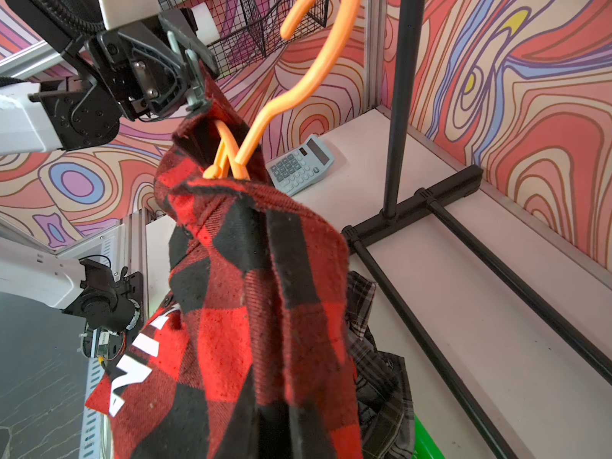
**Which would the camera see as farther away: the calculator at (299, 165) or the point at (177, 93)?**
calculator at (299, 165)

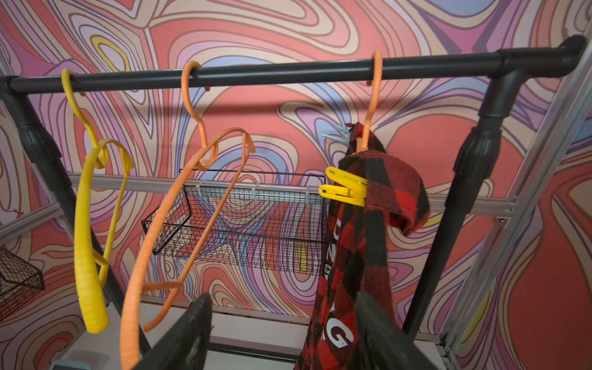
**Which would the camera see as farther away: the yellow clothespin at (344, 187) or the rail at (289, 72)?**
rail

